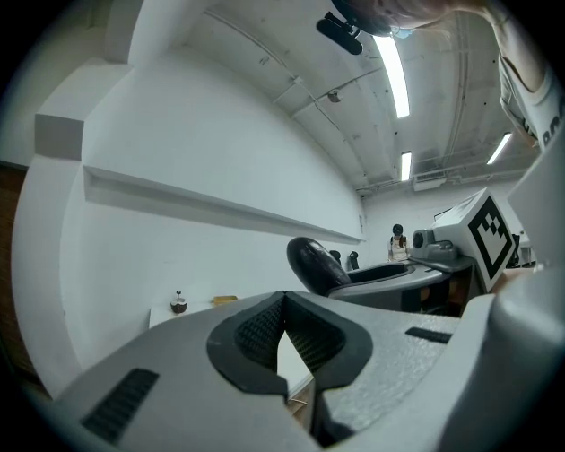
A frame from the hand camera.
Measure pixel (367, 138) to pixel (282, 275), straight line. Measure in meters. Just the number.
3.35
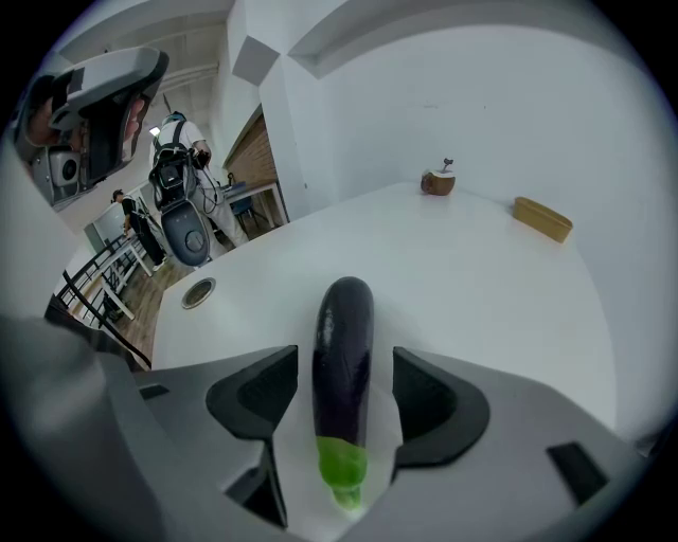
Measure pixel (414, 177) to pixel (303, 382), straight line. Measure in meters. Just the number.
0.73
